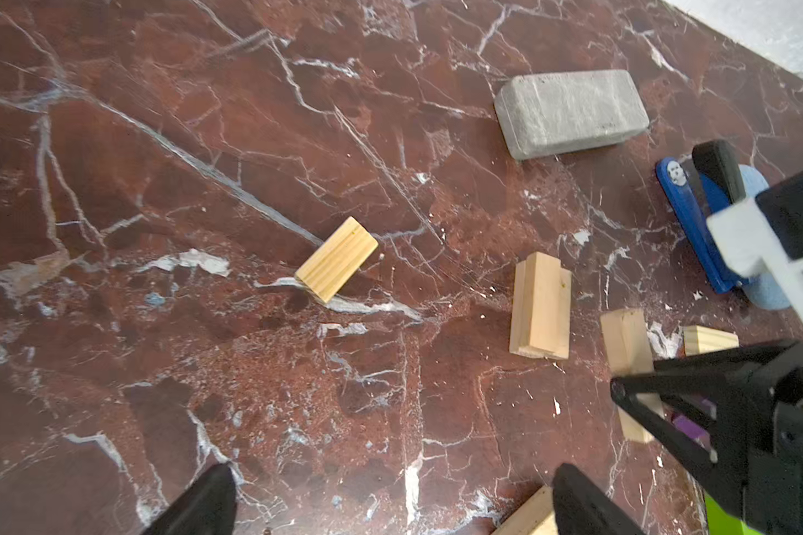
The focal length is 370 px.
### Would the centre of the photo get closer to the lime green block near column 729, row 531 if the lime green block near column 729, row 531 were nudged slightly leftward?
yes

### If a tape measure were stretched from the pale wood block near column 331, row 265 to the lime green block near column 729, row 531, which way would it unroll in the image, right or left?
right

